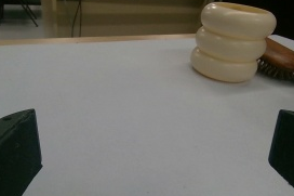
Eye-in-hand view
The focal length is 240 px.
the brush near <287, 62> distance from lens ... 36.5 centimeters
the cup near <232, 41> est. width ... 10.0 centimeters
